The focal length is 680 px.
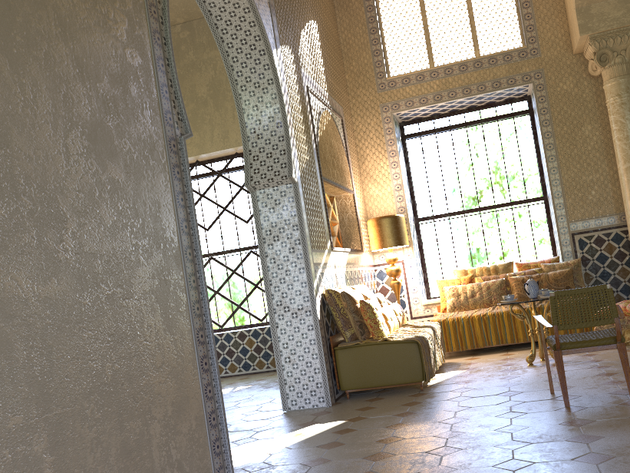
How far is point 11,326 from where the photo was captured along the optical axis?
3.63m

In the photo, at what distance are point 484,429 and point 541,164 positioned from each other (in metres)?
8.92

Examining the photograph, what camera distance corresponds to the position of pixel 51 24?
450 centimetres

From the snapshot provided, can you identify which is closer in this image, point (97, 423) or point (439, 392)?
point (97, 423)

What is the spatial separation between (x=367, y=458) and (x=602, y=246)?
8.64m

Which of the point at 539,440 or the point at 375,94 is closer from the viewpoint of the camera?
the point at 539,440

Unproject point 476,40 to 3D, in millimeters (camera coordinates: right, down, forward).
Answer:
(3303, -3992, 13985)

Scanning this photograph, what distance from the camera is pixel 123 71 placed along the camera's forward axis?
531 centimetres

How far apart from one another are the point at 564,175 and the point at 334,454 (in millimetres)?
8786

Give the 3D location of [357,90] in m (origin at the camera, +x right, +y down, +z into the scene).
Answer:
(0.90, -3.05, 14.35)

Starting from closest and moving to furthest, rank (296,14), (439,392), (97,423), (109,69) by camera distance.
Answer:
(97,423) < (109,69) < (439,392) < (296,14)

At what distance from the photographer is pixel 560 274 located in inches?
490

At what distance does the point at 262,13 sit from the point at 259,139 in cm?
167

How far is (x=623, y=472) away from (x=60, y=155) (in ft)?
14.3

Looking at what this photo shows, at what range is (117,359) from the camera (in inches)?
178

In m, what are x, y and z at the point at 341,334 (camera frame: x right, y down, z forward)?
(0.39, 1.47, 10.14)

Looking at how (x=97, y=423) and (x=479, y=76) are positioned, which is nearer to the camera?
(x=97, y=423)

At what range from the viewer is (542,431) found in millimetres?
6150

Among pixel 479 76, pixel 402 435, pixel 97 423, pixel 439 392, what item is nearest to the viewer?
pixel 97 423

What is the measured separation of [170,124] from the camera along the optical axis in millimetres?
5928

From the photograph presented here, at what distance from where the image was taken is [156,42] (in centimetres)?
595

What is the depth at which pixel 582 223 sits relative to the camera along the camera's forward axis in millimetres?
13065

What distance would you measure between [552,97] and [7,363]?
12064mm
